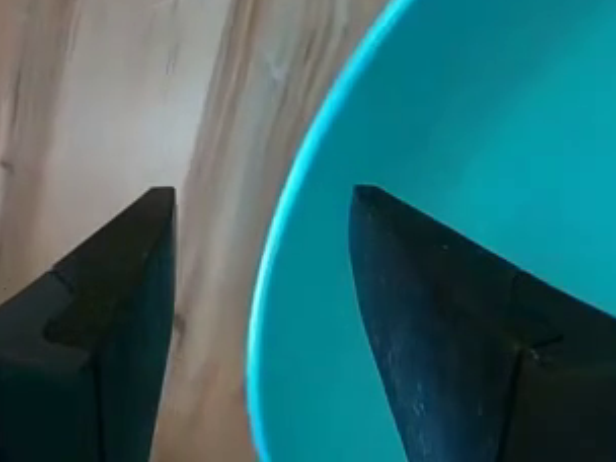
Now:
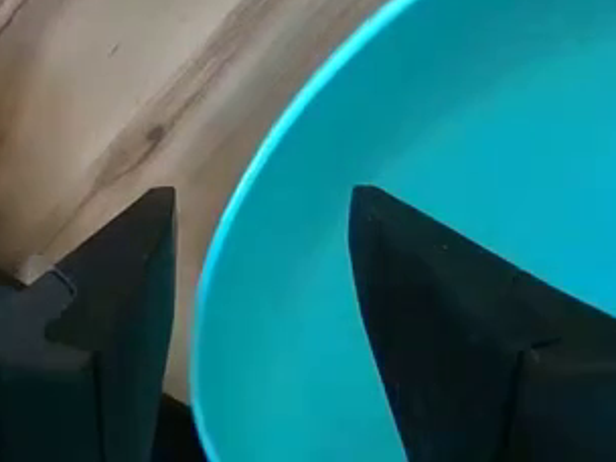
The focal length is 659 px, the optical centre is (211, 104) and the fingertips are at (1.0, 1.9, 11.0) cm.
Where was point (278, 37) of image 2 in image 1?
[241, 187]
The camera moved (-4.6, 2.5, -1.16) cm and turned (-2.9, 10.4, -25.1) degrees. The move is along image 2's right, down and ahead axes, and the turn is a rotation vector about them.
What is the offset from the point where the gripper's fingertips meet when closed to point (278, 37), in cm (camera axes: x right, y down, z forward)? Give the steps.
Same point in image 1: (241, 187)
Lens distortion: small
Corrected for the turn = (241, 187) rotated by (2.9, -10.4, 25.1) degrees = (93, 134)
Disparity in x = 93 − 278 = -185 px
Pixels from centre = 93 − 211 = -118 px
Depth = (focal length × move right − pixels from centre × move ahead) ÷ disparity = (659 × (-4.6) − (-118) × (-1.16)) ÷ (-185) = (-3031.4 − 136.88) ÷ (-185) = -3168.28 ÷ (-185) = 17.1 cm
Right of the camera = (x − centre x) × depth ÷ focal length = (278 − 211) × 17.1 ÷ 659 = 1.7 cm
Down from the camera = (y − centre y) × depth ÷ focal length = (37 − 104) × 17.1 ÷ 659 = -1.7 cm
Offset = (right, down, depth) − fingertips = (1.7, -1.7, 17.1) − (1.0, 1.9, 11.0) = (0.7, -3.6, 6.1) cm
Between the fingers? no
